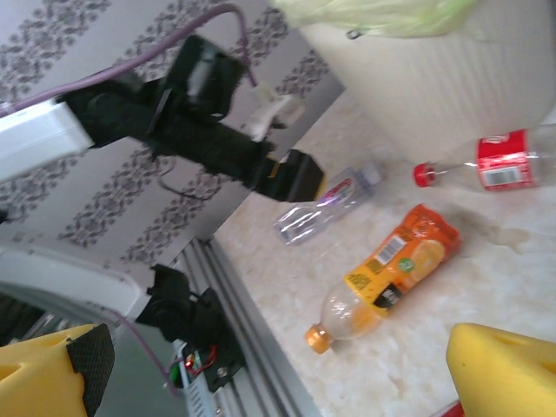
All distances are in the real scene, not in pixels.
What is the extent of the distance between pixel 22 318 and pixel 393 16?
1404mm

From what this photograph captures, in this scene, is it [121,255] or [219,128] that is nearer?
[219,128]

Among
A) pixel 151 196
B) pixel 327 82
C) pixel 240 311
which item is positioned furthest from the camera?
pixel 327 82

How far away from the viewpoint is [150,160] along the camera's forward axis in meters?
0.740

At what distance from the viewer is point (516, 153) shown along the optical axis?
342 millimetres

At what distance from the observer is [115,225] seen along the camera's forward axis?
29.85 inches

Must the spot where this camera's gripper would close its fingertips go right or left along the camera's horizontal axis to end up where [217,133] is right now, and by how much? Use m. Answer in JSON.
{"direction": "left", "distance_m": 0.067}

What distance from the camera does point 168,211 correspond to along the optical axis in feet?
2.610

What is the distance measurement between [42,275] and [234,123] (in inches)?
19.97

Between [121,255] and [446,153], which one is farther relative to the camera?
[121,255]

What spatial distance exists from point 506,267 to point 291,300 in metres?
0.278

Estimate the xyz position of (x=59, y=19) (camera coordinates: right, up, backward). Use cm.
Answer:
(-38.4, 33.9, -59.4)

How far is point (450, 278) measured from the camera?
371mm

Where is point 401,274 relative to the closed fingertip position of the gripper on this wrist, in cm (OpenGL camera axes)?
(13.0, -3.0, -26.6)

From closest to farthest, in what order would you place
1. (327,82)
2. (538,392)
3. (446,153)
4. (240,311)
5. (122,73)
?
(538,392)
(122,73)
(446,153)
(240,311)
(327,82)

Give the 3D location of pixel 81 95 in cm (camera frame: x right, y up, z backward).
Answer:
(-18.2, 10.8, -31.3)

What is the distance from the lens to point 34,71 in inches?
23.84

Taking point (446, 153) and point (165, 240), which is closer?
point (446, 153)

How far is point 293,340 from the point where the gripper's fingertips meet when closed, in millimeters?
393

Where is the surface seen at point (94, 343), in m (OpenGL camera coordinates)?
(-0.046, -0.033, -0.085)

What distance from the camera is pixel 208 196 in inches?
32.36

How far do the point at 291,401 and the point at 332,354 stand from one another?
0.074 m

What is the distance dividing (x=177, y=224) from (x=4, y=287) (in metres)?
0.360

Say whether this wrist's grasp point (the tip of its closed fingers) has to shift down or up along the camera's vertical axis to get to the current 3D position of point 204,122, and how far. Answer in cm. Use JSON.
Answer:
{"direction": "up", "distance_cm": 13.2}

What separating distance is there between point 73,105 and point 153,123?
7.3cm

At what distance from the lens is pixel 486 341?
0.078 m

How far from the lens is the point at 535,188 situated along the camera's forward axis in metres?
0.368
